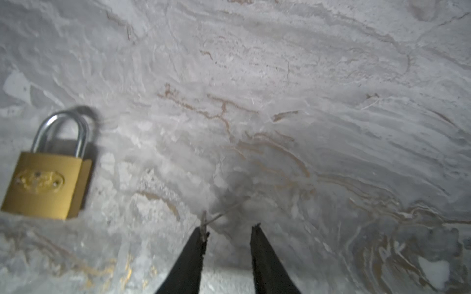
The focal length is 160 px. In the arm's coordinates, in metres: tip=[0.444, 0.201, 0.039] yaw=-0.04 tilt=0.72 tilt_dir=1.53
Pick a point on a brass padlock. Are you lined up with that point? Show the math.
Brass padlock: pixel (49, 179)
Where the gripper would land, going straight down: (225, 225)
Error right in the picture ≈ -0.120 m
Error up in the picture ≈ 0.032 m
Picture right, in the arm's axes = (cos(yaw), sin(yaw)) = (cos(-0.04), sin(-0.04)) = (0.999, -0.040)
Picture up, in the arm's axes = (-sin(yaw), cos(yaw)) = (0.040, 0.999)
Move = error right × picture right + error up × picture up = -0.120 × (0.999, -0.040) + 0.032 × (0.040, 0.999) = (-0.119, 0.037) m
Target = tip + move = (0.444, 0.201) + (-0.119, 0.037) = (0.325, 0.238) m
Length of the move = √((-0.119)² + 0.037²) = 0.125 m
Lined up (within 0.02 m)? 0.125 ≥ 0.02, so no
